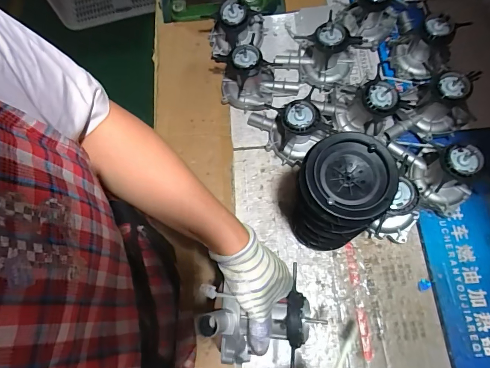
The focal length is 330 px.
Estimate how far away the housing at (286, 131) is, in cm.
60.4
